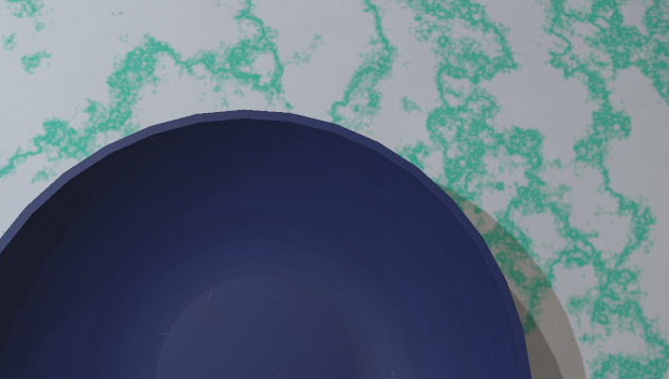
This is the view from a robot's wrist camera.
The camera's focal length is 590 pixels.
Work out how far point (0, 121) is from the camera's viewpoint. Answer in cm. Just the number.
23.7
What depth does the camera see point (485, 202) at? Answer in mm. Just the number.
232
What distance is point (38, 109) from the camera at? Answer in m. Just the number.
0.238
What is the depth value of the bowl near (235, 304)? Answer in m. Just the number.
0.218
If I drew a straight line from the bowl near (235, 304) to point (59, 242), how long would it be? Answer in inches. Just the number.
2.5
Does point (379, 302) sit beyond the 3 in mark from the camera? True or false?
True.
